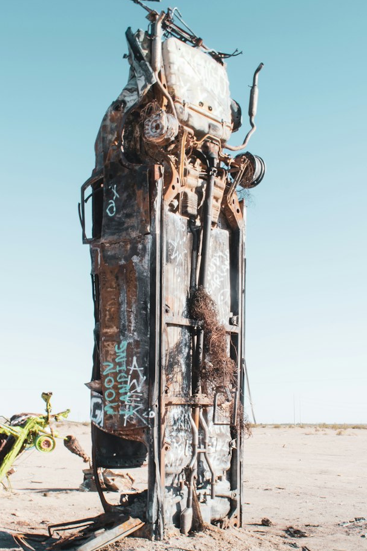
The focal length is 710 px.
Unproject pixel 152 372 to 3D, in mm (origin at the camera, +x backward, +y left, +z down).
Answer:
(-10138, 441, 1368)

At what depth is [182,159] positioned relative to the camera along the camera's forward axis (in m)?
11.0

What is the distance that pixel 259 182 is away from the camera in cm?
1256

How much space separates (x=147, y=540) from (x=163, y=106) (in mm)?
6286

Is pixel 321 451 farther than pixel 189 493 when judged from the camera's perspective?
Yes

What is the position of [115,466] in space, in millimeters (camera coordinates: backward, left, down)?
(-10768, 1010, 2853)

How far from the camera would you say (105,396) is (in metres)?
10.5

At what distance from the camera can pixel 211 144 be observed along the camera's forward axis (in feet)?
38.4

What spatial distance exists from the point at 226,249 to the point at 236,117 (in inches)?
95.8

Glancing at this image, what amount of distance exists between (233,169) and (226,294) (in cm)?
218

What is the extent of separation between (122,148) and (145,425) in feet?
13.6

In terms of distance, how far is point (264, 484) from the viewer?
18.2 m

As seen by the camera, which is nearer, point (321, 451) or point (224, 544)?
point (224, 544)

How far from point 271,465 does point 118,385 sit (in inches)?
576

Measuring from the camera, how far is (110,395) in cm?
1043

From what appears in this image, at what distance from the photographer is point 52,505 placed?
577 inches

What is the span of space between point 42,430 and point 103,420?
4658mm

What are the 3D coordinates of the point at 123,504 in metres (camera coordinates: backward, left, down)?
(-10.50, 0.87, 3.34)

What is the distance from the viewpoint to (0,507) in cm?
1383

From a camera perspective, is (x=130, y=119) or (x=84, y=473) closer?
(x=130, y=119)

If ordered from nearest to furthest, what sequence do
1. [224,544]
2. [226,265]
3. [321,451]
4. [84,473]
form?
[224,544] < [226,265] < [84,473] < [321,451]

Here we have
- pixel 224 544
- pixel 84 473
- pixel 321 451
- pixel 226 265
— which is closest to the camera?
pixel 224 544

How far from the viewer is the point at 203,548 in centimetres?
988
